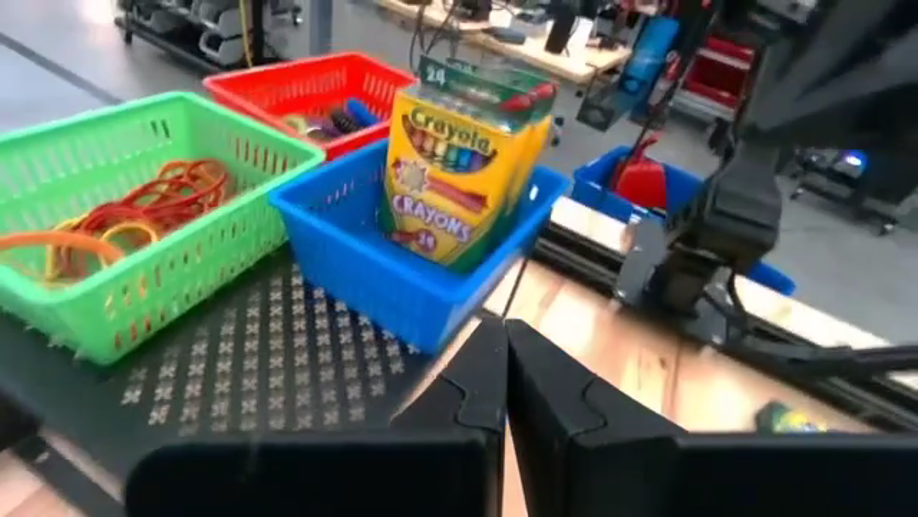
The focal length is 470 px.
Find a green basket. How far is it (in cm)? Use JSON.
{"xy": [75, 160], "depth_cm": 24.5}
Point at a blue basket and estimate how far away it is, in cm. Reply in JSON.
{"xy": [419, 299], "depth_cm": 21.0}
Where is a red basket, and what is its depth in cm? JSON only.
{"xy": [304, 86], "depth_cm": 37.1}
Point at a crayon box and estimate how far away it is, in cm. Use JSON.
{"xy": [461, 160], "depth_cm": 25.3}
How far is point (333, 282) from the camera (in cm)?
24.4
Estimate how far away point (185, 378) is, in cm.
20.3
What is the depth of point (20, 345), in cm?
19.7
